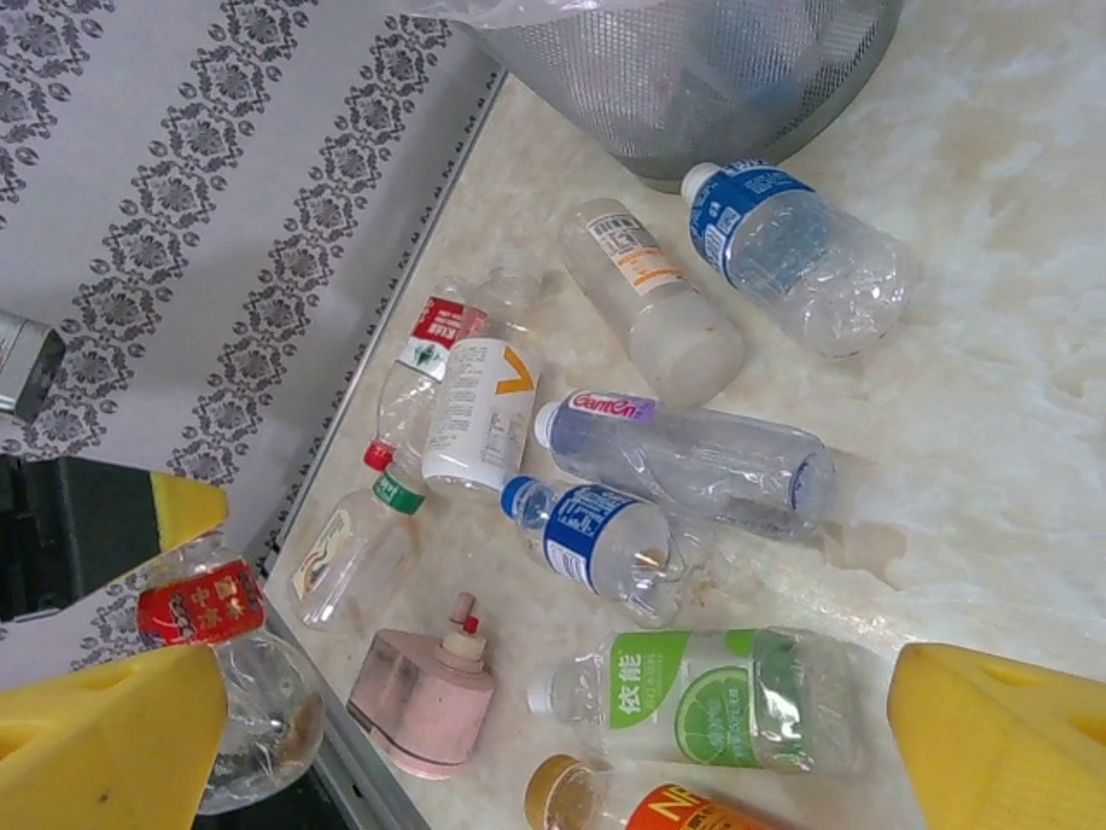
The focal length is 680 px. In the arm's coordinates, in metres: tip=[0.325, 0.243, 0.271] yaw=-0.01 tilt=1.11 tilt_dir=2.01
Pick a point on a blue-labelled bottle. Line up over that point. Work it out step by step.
Blue-labelled bottle: pixel (832, 277)
Going straight down, the gripper lands at: (985, 746)
Offset right in the image ≈ 0.000 m
Offset up in the image ≈ 0.199 m
Image right, in the arm's axes = (cos(yaw), sin(yaw)) = (cos(-0.01), sin(-0.01)) = (1.000, -0.010)
Image up, in the arm's axes = (-sin(yaw), cos(yaw)) = (0.010, 1.000)
Move = offset right * image right + offset up * image up = 0.000 * (1.000, -0.010) + 0.199 * (0.010, 1.000) = (0.002, 0.199) m
New position = tip + move = (0.325, 0.243) + (0.002, 0.199) = (0.327, 0.442) m
Distance to move = sqrt(0.002^2 + 0.199^2) = 0.199 m
Lined up before moving (within 0.02 m)? 0.199 >= 0.02, so no
